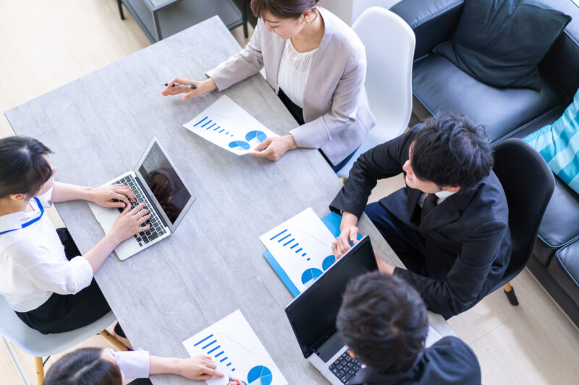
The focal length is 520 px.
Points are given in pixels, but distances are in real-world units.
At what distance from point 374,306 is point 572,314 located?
1608 millimetres

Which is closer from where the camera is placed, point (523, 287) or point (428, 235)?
point (428, 235)

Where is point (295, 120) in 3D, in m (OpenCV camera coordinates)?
(0.02, -0.27, 1.99)

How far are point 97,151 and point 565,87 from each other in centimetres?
219

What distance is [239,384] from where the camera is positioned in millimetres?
1517

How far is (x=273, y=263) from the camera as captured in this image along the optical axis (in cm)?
171

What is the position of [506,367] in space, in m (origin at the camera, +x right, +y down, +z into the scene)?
(0.98, 0.79, 2.37)

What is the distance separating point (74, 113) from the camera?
6.59 feet

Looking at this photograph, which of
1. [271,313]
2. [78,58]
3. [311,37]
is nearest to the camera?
[271,313]

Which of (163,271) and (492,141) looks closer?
(163,271)

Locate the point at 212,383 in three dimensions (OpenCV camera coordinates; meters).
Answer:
(-0.23, 0.56, 1.54)

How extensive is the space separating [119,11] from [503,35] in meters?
2.39

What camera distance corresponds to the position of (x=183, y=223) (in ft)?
5.90

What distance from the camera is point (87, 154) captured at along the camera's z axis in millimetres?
1928

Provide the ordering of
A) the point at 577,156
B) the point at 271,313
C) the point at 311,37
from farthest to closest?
the point at 577,156 > the point at 311,37 > the point at 271,313

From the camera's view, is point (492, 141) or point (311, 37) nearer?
point (311, 37)

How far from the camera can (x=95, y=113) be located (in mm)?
2012

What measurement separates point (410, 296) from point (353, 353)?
0.64 ft

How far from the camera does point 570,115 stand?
7.73ft

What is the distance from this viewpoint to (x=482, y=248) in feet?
5.15

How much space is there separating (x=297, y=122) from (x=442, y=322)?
3.10 feet

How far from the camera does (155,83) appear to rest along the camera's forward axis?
208cm

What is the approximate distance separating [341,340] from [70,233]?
975mm
